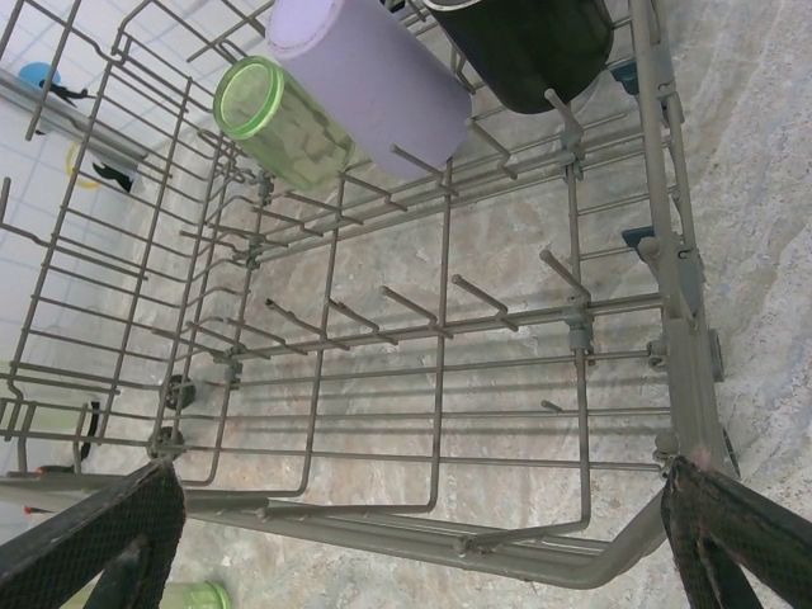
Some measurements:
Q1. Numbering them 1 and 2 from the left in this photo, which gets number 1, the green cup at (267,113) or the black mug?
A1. The green cup.

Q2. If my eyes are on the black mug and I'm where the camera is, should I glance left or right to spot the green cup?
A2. Left.

